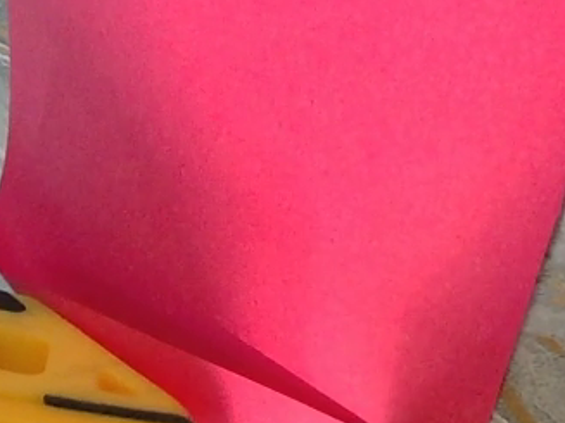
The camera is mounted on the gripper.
The Euclidean distance from the surface at column 140, row 168 to the surface at column 355, row 88 measures 41 millimetres.
The direct distance between the surface at column 434, row 185 and the surface at column 360, row 378 works out to 29 millimetres.
The Euclidean distance from the surface at column 114, row 31 to the surface at column 329, row 214 measures 44 millimetres.
From the lens, the surface at column 140, row 168 is about 107 millimetres away.
